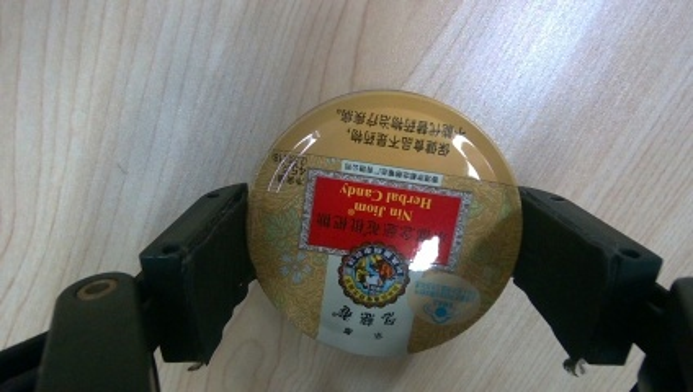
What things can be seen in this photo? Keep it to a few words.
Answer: A round candy tin, black gripper fingers, a wooden surface
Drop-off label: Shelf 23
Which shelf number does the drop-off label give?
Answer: The drop-off label gives shelf 23.
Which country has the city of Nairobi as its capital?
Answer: Nairobi is the capital of Kenya.
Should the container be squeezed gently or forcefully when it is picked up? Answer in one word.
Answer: Gently
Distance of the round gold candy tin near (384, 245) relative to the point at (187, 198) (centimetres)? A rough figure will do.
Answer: Approx. 7 centimetres
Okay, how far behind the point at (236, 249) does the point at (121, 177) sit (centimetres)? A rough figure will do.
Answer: Approx. 3 centimetres
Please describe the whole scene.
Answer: A round gold tin with a red label reading Nin Jiom Herbal Candy appears upside down in the view. Black gripper fingers are on either side of it. Behind it is a pale surface with a wood grain.
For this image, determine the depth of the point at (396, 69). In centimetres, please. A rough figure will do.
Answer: Approx. 10 centimetres
